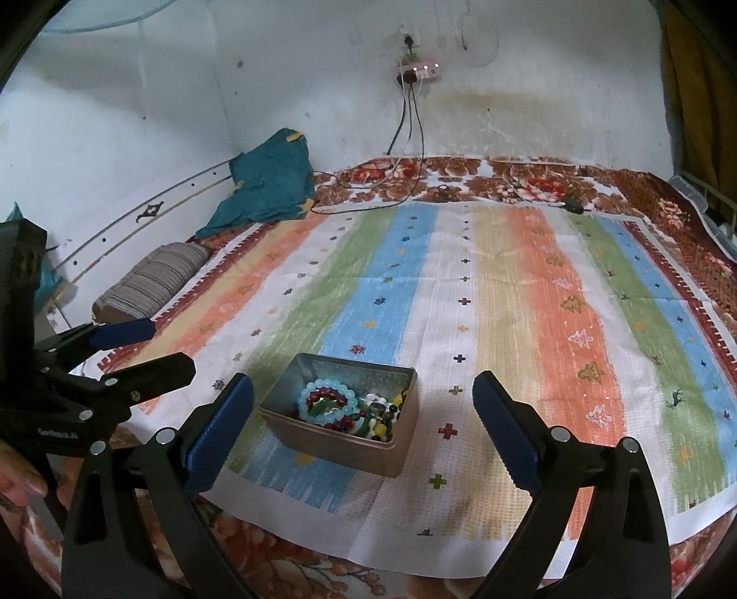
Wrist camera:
Depth reading at the spot at pixel <334, 329>? Reply in plain English. Answer: That's 440 mm.
Based on this photo, what's the distance between the spot at pixel <548, 275> and the spot at pixel <183, 132>? Reply in plain English. Answer: Best guess: 1455 mm.
Quick one: depth of the spot at pixel <406, 388>? Reply in plain English. Answer: It's about 289 mm away.
